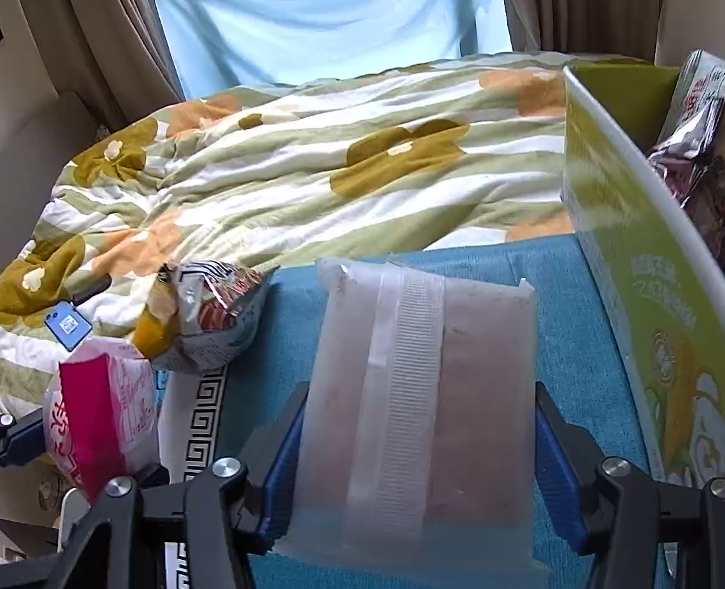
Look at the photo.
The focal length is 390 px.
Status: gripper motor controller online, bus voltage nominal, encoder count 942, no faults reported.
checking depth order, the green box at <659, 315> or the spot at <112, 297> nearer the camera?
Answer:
The green box at <659, 315>
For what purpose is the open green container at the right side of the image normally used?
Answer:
Holding or storing items
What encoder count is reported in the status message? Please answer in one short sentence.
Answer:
The reported encoder count is 942.
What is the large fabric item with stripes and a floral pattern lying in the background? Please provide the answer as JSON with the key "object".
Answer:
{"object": "quilt"}
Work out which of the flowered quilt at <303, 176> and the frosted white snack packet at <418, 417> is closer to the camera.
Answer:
The frosted white snack packet
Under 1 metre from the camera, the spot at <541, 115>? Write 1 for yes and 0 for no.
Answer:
1
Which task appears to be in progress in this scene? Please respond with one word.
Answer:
Packing
